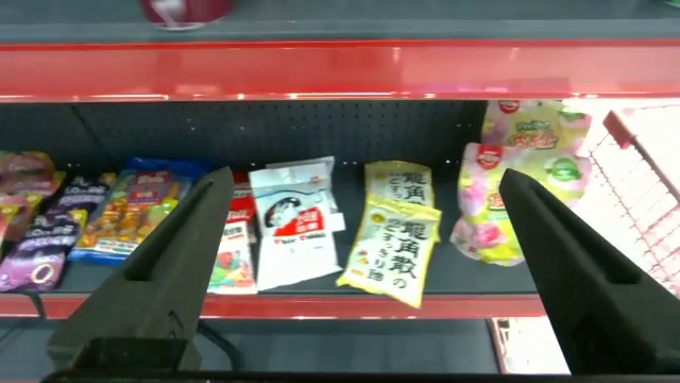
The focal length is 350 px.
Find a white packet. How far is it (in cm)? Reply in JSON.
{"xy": [292, 217], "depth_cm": 61.4}
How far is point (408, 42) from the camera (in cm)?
24.4
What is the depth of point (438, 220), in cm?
63.6
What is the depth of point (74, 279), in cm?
59.0
